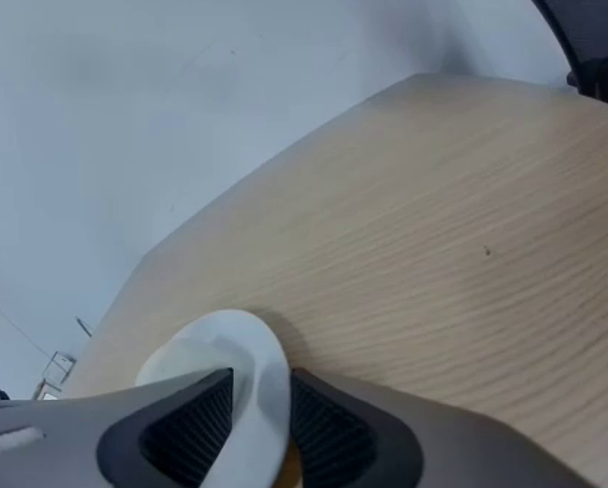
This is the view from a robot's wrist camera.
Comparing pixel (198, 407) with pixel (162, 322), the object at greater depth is pixel (162, 322).
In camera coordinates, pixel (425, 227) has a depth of 15.4 centimetres.
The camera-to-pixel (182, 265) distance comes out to 36.1 centimetres.
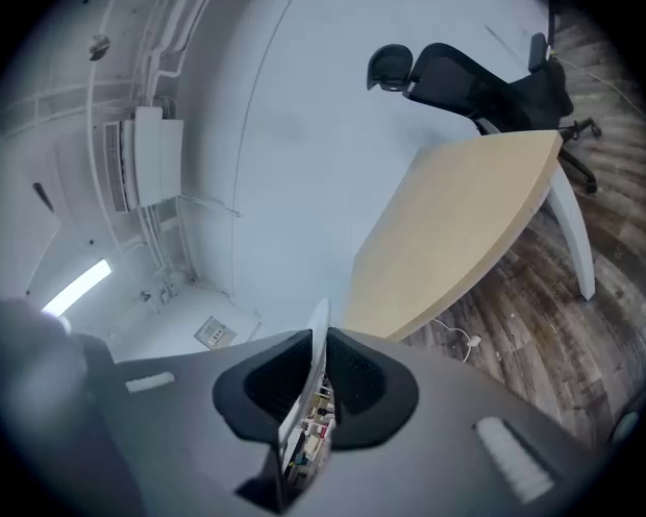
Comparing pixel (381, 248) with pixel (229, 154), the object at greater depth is pixel (229, 154).
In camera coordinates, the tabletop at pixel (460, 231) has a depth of 32.9 centimetres.
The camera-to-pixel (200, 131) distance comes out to 116.4 centimetres.
